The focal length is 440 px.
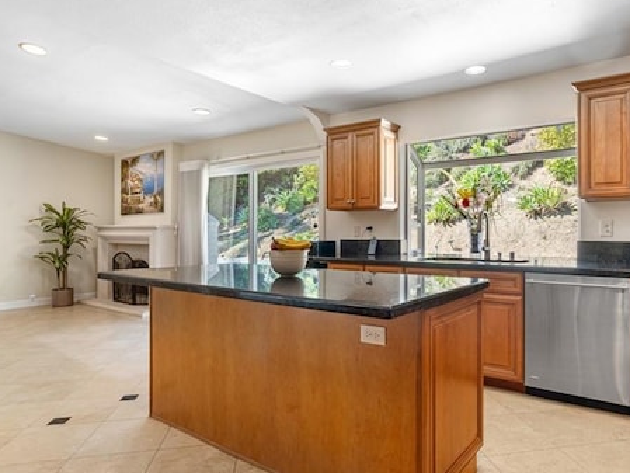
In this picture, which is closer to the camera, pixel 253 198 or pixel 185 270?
pixel 185 270

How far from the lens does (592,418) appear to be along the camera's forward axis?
2.52 m

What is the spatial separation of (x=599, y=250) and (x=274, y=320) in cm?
253

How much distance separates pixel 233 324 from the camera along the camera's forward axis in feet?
7.58

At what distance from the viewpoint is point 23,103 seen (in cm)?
556

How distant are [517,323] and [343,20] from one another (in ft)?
7.59

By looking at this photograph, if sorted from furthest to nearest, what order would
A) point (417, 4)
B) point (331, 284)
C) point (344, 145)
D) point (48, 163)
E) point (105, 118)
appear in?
point (48, 163), point (105, 118), point (344, 145), point (417, 4), point (331, 284)

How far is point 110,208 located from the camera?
8.06 m

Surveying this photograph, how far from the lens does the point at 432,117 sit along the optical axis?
4063mm

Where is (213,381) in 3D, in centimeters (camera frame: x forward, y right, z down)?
(244, -52, 76)

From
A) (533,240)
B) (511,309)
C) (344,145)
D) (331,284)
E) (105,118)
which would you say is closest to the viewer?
(331,284)

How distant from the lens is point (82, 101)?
532cm

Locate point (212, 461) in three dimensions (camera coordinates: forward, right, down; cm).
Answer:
(233, -50, 113)

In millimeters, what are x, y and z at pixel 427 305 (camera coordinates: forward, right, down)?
(1589, 416, 252)

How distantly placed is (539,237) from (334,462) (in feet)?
8.59

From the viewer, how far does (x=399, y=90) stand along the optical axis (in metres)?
3.95

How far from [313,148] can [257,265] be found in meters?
2.39

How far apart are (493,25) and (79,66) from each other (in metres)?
3.71

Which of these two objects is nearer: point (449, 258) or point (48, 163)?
point (449, 258)

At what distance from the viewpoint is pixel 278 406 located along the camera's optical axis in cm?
210

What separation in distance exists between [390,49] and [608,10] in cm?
139

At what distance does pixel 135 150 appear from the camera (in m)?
7.48

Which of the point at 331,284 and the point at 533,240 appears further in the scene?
the point at 533,240
